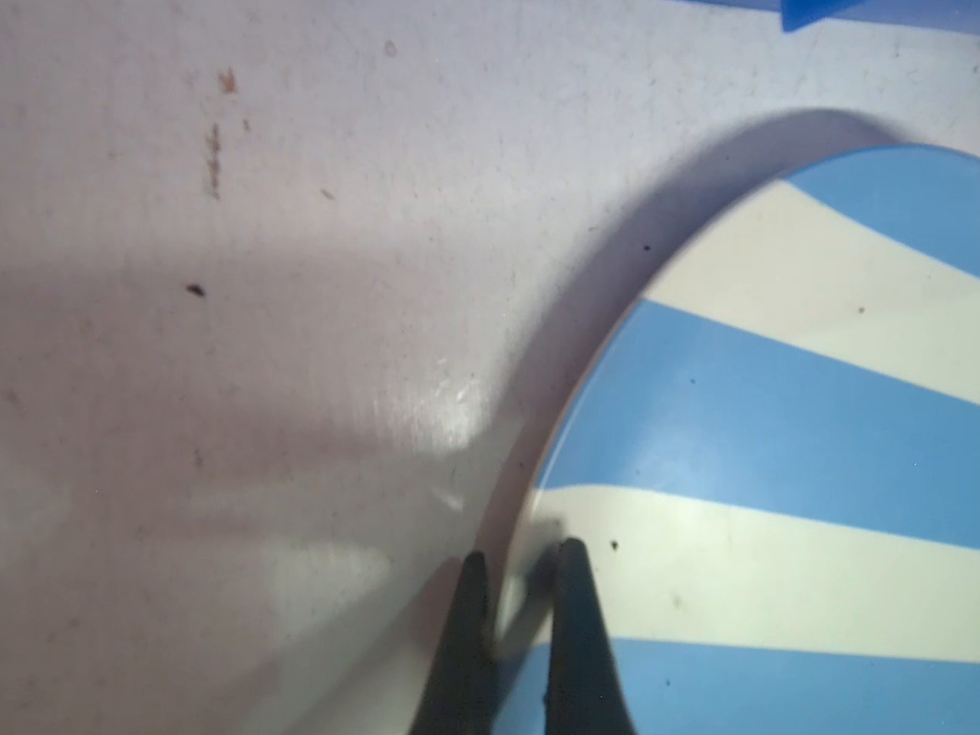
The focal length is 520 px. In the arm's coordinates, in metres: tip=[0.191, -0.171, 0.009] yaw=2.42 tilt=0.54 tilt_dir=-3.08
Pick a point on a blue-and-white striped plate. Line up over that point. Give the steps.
Blue-and-white striped plate: at (846, 444)
Spot straight below the gripper: (468, 575)
Error right in the picture ≈ 0.088 m
Error up in the picture ≈ 0.016 m
Picture right, in the arm's axes = (cos(yaw), sin(yaw)) = (cos(2.42), sin(2.42)) = (-0.751, 0.661)
Picture up, in the arm's axes = (-sin(yaw), cos(yaw)) = (-0.661, -0.751)
Move = error right × picture right + error up × picture up = 0.088 × (-0.751, 0.661) + 0.016 × (-0.661, -0.751) = (-0.077, 0.046) m
Goal = tip + move = (0.191, -0.171) + (-0.077, 0.046) = (0.114, -0.125) m
Distance to move = √((-0.077)² + 0.046²) = 0.090 m
Already lined up (within 0.02 m)? 0.090 ≥ 0.02, so no
